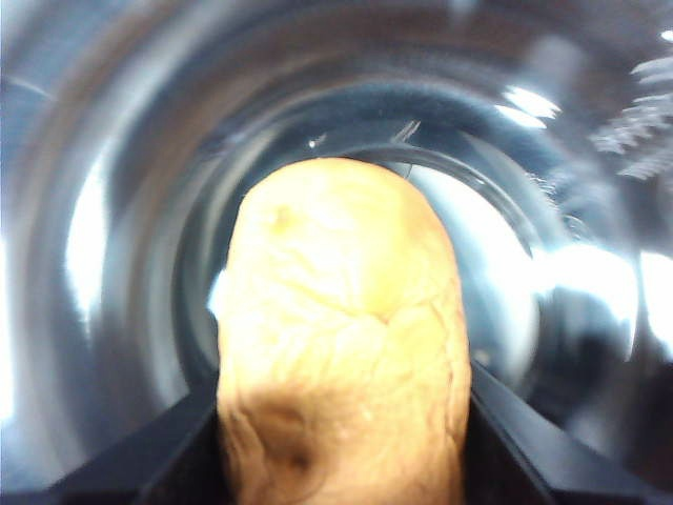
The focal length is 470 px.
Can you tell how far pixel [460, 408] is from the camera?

0.088 meters

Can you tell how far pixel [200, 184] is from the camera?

0.189 meters

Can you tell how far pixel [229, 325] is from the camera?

0.090 meters

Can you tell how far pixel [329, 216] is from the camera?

0.089 meters

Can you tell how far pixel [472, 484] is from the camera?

0.095 meters

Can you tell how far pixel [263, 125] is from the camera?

0.185 meters

